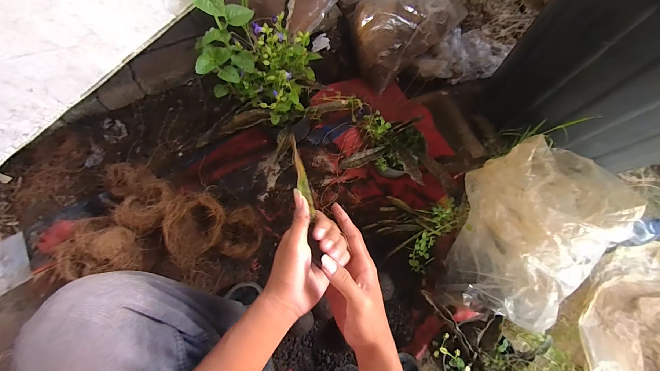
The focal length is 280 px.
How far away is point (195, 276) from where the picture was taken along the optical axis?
0.642 m

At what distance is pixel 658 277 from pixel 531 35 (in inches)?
27.21

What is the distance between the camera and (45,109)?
467 mm

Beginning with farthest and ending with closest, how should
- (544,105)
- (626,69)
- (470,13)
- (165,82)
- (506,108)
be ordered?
(470,13) → (165,82) → (506,108) → (544,105) → (626,69)

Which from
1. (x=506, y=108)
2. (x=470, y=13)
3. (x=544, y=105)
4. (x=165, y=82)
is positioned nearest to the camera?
(x=544, y=105)

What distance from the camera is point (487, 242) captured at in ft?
1.793

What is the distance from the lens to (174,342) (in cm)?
30.8

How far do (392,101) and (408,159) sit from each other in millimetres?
259

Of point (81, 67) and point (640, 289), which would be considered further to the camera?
point (640, 289)

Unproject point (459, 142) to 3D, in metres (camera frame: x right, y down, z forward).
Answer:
(0.373, -0.124, 0.806)

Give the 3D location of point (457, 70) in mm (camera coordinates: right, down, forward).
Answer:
(371, -335, 817)

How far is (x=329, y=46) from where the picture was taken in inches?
35.12

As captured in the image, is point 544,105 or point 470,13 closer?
point 544,105

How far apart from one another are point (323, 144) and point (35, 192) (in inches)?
28.99

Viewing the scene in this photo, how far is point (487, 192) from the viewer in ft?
1.718

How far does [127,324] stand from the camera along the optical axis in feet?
0.899

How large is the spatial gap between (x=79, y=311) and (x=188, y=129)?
63.7cm

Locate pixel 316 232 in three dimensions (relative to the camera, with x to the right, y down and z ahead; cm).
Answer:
(-1.5, 5.1, 30.8)

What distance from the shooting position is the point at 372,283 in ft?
1.004

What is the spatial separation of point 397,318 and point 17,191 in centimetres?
98.1

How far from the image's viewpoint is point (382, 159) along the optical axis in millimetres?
653

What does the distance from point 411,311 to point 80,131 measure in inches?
36.84

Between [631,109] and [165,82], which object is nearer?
[631,109]
